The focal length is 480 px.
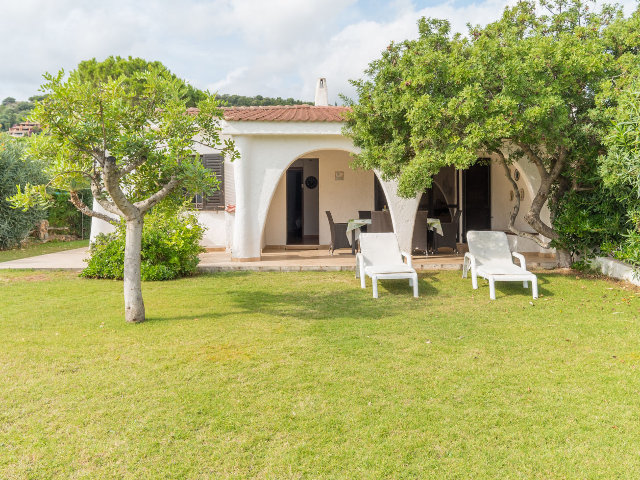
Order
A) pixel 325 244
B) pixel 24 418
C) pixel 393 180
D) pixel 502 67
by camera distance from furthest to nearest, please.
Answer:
pixel 325 244 > pixel 393 180 > pixel 502 67 > pixel 24 418

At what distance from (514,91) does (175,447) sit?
7045 millimetres

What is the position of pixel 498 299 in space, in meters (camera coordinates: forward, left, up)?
(7.54, -2.83, -0.92)

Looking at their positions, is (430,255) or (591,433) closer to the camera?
(591,433)

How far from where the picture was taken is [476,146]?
26.0 ft

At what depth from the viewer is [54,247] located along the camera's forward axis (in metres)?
16.1

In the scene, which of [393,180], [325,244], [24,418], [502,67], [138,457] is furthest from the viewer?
[325,244]

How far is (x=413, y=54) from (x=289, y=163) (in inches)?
141

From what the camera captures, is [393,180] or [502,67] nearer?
[502,67]

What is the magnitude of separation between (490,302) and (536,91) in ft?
11.7

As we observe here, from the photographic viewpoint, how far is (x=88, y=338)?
18.9ft

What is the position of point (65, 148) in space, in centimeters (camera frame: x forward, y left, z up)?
(575, 290, 107)

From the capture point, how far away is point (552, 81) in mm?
7859

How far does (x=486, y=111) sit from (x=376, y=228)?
13.9 ft

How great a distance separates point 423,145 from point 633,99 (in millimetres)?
3340

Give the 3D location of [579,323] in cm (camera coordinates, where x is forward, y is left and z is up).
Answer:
(597, -329, -105)

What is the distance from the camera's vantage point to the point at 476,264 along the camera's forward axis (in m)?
8.65

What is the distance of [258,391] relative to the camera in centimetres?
417

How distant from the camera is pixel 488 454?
10.1 ft

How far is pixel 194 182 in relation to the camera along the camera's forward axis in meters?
6.60

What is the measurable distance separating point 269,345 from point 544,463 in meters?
3.12

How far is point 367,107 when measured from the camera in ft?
30.1

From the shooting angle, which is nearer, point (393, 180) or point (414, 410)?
point (414, 410)
